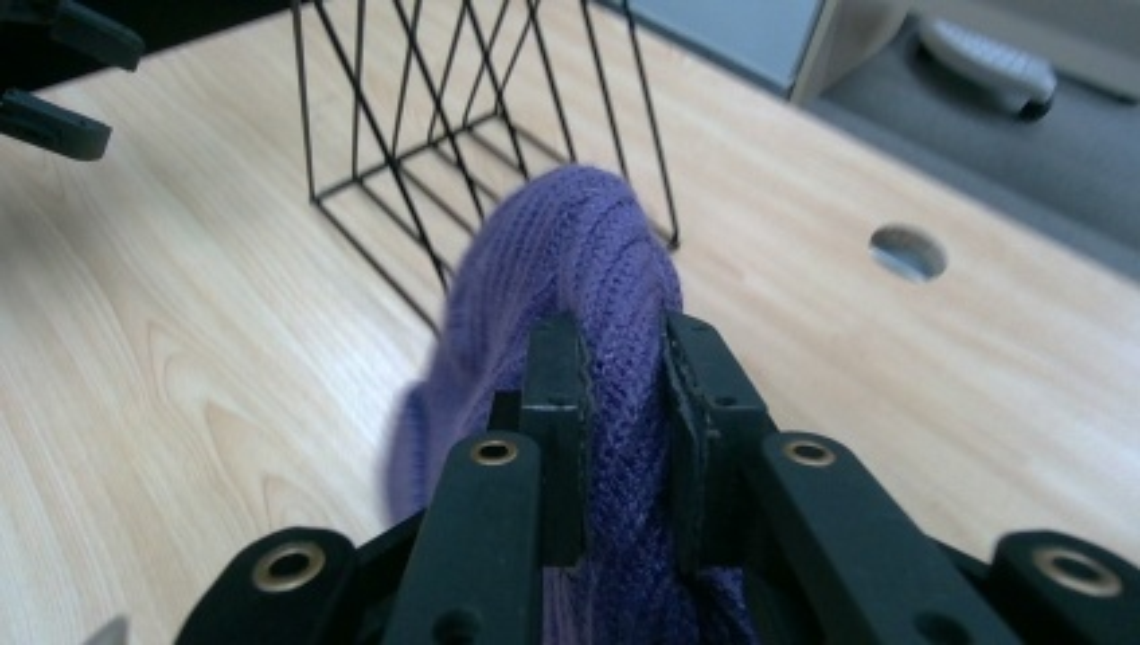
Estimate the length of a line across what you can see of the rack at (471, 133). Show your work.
Real size ≈ 26.2 cm
Edges: (306, 170), (660, 138)
Size in pixels = √((660 − 306)² + (170 − 138)²) = 355 px
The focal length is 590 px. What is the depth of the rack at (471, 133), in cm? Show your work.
Depth = focal length × real size ÷ size in pixels = 590 × 26.2 ÷ 355 = 43.5 cm
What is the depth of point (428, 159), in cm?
42.4
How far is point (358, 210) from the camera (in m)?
0.39
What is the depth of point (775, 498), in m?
0.07
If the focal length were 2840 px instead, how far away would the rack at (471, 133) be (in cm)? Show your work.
Depth = focal length × real size ÷ size in pixels = 2840 × 26.2 ÷ 355 = 209.6 cm
